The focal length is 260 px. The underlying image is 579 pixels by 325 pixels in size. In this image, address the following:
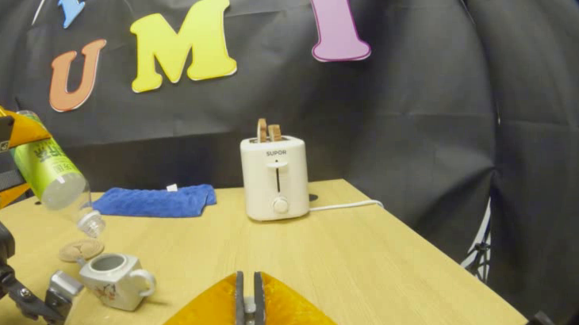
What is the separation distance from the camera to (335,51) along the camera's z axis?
667 millimetres

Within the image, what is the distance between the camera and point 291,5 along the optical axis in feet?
2.150

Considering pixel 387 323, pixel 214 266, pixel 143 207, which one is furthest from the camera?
pixel 143 207

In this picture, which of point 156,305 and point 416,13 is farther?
point 416,13

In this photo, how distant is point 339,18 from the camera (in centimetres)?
63.9

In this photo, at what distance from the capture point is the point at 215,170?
0.777 m

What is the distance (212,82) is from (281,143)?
0.386 m

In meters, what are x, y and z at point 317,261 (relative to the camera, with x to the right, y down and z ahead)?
(0.043, 0.153, 0.336)

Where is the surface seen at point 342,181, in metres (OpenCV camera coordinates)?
(0.164, 0.064, 0.793)

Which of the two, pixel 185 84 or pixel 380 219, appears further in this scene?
pixel 185 84

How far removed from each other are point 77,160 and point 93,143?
0.133 meters

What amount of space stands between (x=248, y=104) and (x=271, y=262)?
0.531 meters

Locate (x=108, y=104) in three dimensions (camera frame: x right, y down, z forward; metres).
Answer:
(-0.632, -0.256, 0.750)

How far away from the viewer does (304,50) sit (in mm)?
679

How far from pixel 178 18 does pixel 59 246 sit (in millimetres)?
832

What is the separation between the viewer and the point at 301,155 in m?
0.494

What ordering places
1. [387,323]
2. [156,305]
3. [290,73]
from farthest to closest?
[290,73] → [156,305] → [387,323]

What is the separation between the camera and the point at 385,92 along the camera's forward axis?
688mm

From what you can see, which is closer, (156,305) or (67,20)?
(156,305)

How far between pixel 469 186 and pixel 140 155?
1.066m

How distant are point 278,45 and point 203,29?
0.829 feet

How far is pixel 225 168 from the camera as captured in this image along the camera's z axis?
0.775 metres

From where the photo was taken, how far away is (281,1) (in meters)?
0.659
